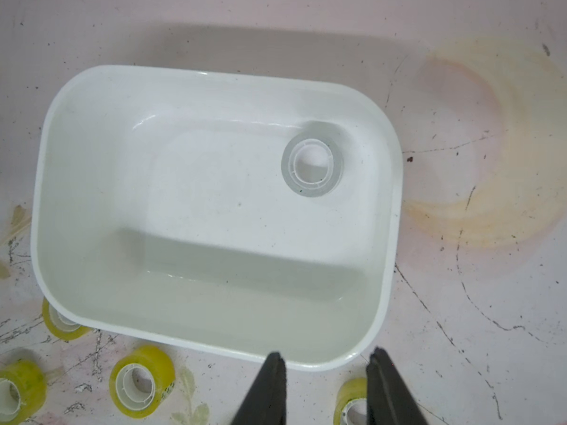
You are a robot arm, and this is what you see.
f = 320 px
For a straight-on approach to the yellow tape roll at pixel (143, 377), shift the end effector 15.9 centimetres to the left and 17.6 centimetres down.
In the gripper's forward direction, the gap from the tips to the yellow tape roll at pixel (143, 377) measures 11.6 centimetres.
